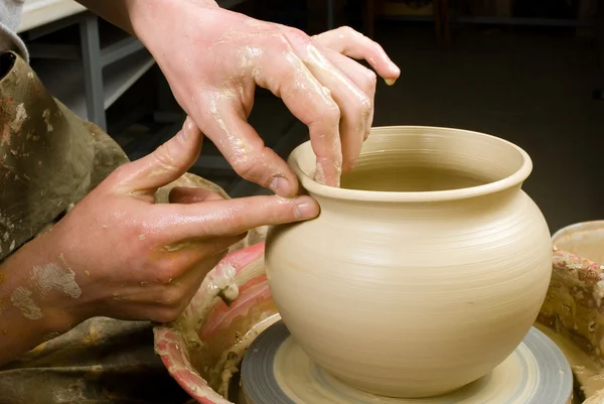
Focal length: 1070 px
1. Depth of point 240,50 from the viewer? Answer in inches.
26.7
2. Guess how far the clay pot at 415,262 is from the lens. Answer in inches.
25.6
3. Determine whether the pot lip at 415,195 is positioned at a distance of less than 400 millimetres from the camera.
No
